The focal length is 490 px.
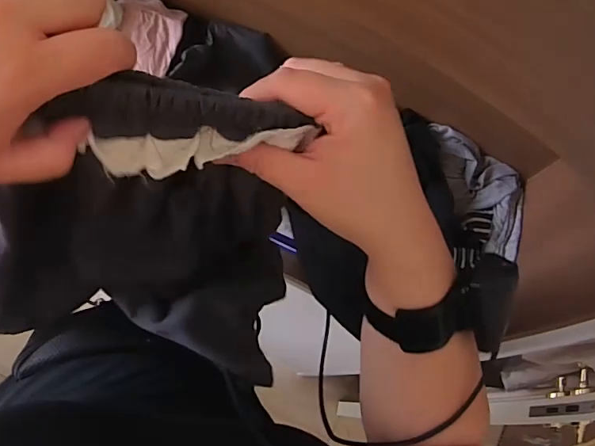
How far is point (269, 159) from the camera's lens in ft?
0.93

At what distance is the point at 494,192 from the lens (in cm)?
87.0

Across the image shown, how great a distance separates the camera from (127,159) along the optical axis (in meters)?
0.26

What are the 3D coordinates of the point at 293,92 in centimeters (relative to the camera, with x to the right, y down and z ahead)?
(-0.1, -7.1, 26.3)

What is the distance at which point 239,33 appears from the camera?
801mm

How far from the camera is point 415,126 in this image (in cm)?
80.3

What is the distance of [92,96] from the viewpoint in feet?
0.72

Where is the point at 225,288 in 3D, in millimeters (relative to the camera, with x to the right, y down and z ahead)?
(-61, 58, 423)

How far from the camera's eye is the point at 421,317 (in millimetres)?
323

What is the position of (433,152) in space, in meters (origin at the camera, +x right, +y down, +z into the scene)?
(0.240, -0.112, 0.818)

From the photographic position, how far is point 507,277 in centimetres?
30.8

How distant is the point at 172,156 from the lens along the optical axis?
0.27 metres
